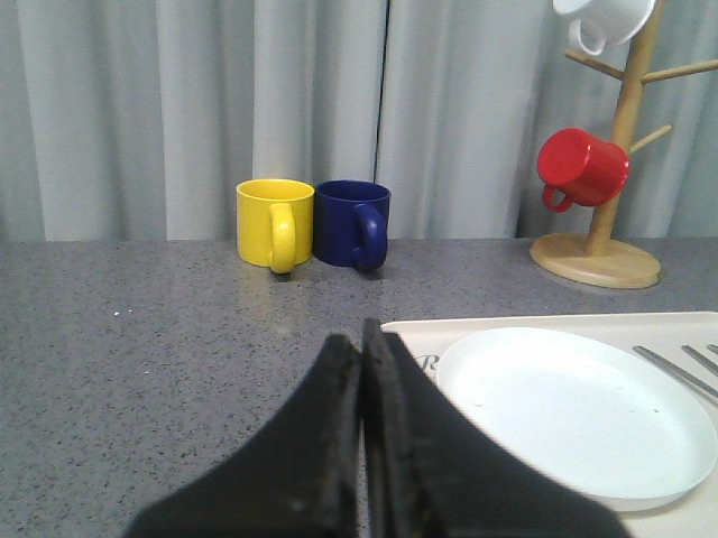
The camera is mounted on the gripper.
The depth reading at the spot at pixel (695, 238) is 79.1 cm.
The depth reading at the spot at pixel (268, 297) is 55.0 cm.
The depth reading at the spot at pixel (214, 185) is 66.7 cm.
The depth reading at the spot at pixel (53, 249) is 63.8 cm.
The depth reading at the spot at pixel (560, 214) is 76.2 cm.
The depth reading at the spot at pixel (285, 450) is 7.3 cm.
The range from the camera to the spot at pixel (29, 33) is 56.8 cm.
